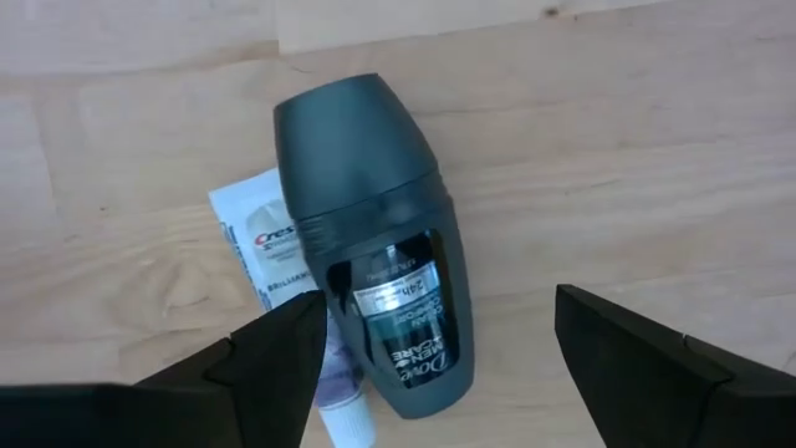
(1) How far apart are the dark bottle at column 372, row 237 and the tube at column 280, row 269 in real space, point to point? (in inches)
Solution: Around 1.8 inches.
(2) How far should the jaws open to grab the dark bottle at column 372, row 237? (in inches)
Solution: Roughly 1.8 inches.
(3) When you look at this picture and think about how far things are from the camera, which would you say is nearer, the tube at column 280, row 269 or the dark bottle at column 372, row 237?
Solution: The dark bottle, I think.
